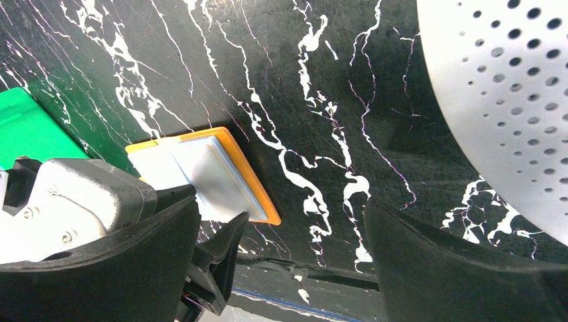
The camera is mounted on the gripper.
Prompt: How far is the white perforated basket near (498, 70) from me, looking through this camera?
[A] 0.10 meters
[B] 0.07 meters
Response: B

